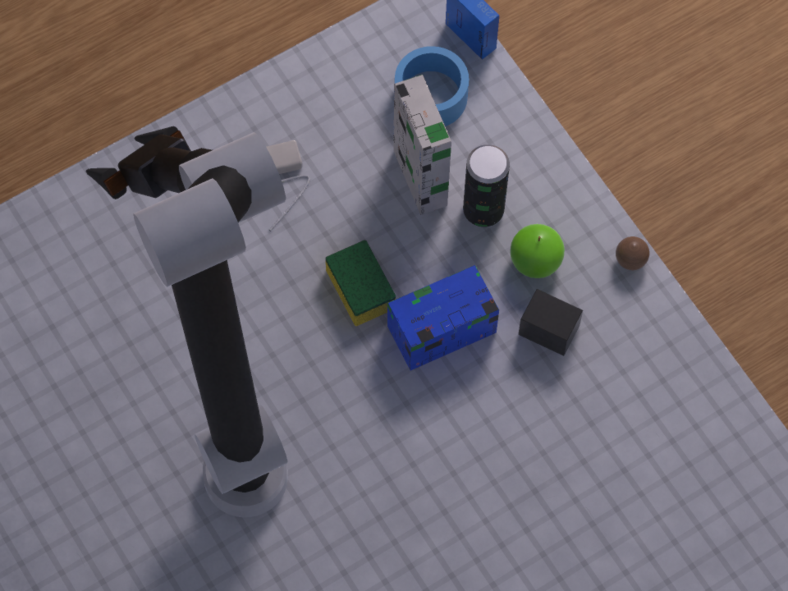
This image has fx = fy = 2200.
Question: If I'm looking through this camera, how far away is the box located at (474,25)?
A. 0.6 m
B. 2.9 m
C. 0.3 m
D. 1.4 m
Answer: B.

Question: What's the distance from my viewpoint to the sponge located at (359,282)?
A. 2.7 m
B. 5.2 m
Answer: A.

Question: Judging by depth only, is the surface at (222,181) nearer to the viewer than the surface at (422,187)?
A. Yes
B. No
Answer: A.

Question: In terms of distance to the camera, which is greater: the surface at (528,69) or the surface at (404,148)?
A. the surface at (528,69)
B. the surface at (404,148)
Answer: A.

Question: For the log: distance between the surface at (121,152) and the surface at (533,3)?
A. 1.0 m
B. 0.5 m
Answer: A.

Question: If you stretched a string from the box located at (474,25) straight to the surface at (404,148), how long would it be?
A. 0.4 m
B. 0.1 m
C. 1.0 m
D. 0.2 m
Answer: D.

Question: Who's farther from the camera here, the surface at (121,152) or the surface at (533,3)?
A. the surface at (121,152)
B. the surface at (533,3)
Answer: B.

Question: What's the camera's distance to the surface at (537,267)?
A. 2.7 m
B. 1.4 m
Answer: A.

